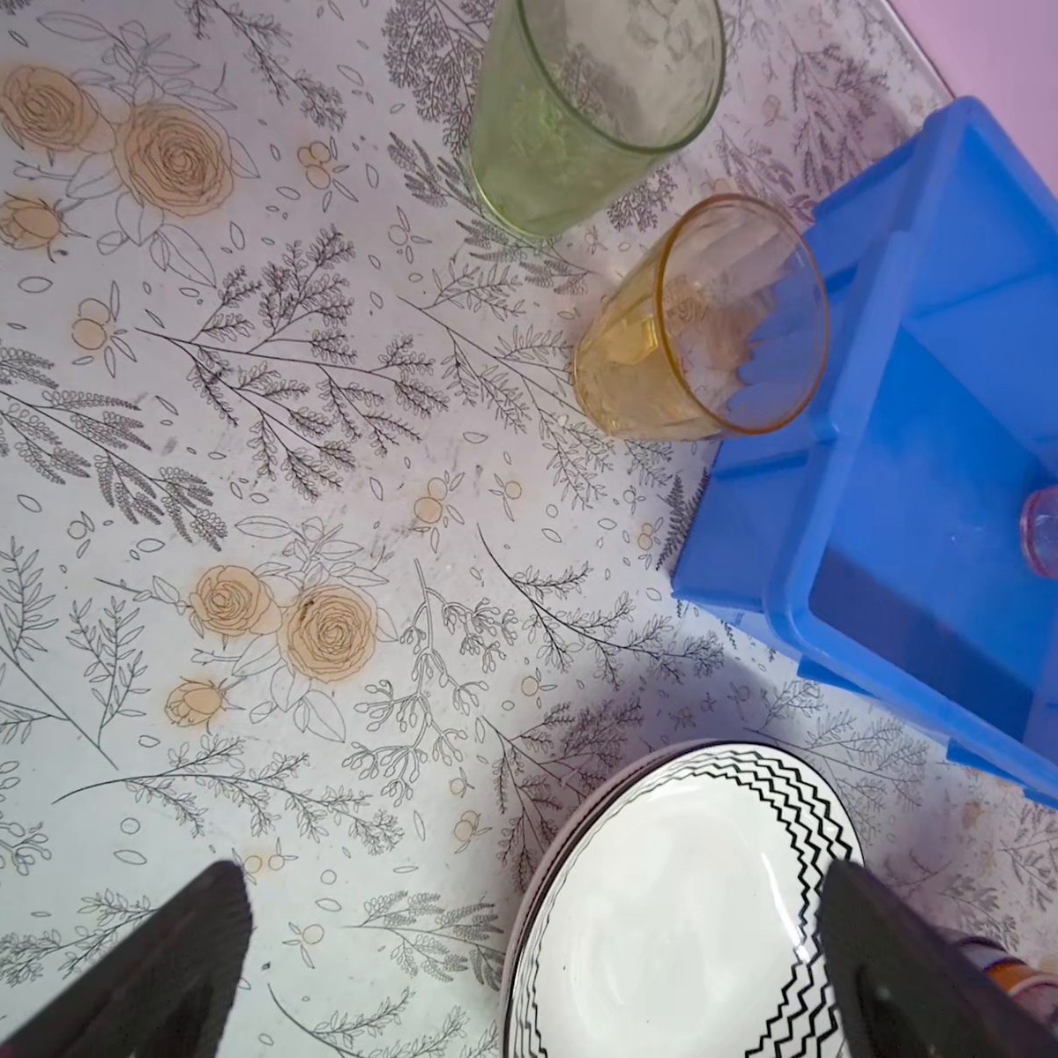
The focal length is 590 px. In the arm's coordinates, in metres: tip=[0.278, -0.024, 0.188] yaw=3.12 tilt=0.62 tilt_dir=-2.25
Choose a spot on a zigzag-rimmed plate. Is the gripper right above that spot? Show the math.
Zigzag-rimmed plate: pixel (665, 957)
Where the gripper would land: (369, 684)
Error right in the picture ≈ 0.147 m
Error up in the picture ≈ -0.143 m
Picture right, in the arm's axes = (cos(yaw), sin(yaw)) = (cos(3.12), sin(3.12)) = (-1.000, 0.022)
Picture up, in the arm's axes = (-sin(yaw), cos(yaw)) = (-0.022, -1.000)
Move = error right × picture right + error up × picture up = 0.147 × (-1.000, 0.022) + (-0.143) × (-0.022, -1.000) = (-0.144, 0.146) m
Goal = tip + move = (0.278, -0.024) + (-0.144, 0.146) = (0.134, 0.122) m
Distance to move = √((-0.144)² + 0.146²) = 0.205 m
Lined up (within 0.02 m)? 0.205 ≥ 0.02, so no
